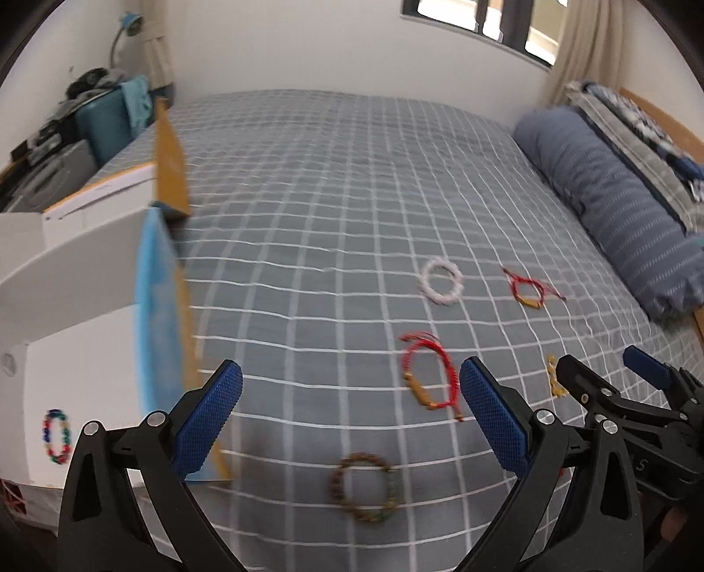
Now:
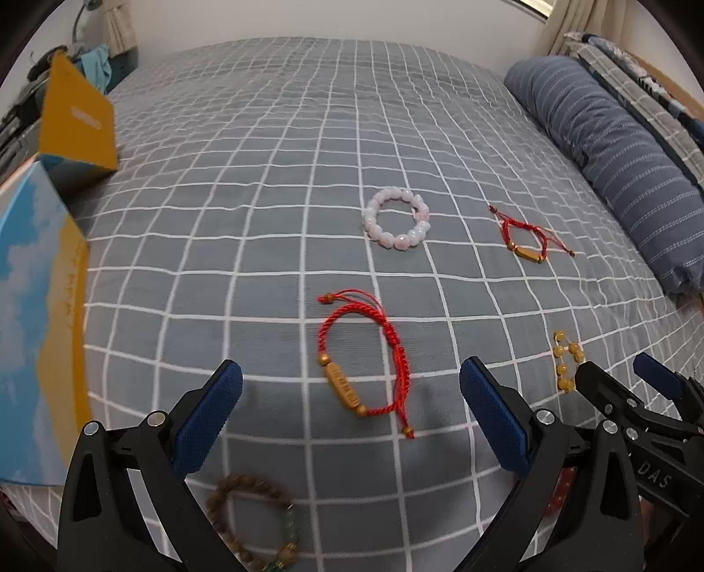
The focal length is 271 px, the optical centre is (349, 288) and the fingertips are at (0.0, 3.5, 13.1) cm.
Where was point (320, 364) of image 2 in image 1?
[405, 378]
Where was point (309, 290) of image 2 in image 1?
[393, 332]
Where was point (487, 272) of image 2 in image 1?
[501, 318]
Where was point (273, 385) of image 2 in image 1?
[376, 392]
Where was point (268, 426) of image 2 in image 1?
[375, 419]
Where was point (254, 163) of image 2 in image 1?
[329, 230]
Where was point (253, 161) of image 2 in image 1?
[327, 228]
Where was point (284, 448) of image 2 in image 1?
[385, 432]
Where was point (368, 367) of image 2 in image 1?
[433, 380]
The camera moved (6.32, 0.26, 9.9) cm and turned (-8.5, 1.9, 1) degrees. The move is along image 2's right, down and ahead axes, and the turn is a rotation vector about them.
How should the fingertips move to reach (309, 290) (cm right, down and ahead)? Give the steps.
In image 1: (393, 332)
Lens distortion: small
Without the rotation = (393, 332) rotated by (8.5, -1.9, -1) degrees = (384, 291)
Parallax in x = 384 - 309 = 75 px
Pixels from centre = 384 - 349 = 35 px
Depth = (focal length * move right - pixels from centre * move ahead) / parallax = (271 * 6.32 - 35 * 9.9) / 75 = (1712.72 - 346.5) / 75 = 1366.22 / 75 = 18.2 cm
Right of the camera = (x - centre x) * depth / focal length = (309 - 349) * 18.2 / 271 = -2.7 cm
Down from the camera = (y - centre y) * depth / focal length = (290 - 288) * 18.2 / 271 = 0.1 cm
From the fingertips = (right, down, depth) - fingertips = (-2.7, 0.1, 18.2) - (0.0, 3.5, 13.1) = (-2.7, -3.4, 5.1) cm
Would the fingertips close on that exact spot? no
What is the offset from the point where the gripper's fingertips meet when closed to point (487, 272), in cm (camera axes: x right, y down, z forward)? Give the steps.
In image 1: (501, 318)
Lens distortion: too large to triangulate
Depth ≈ 21.2 cm
Right of the camera ≈ 11.9 cm
Down from the camera ≈ -1.4 cm
From the fingertips = (right, down, depth) - fingertips = (11.9, -1.4, 21.2) - (0.0, 3.5, 13.1) = (11.9, -4.9, 8.1) cm
Would the fingertips close on that exact spot? no
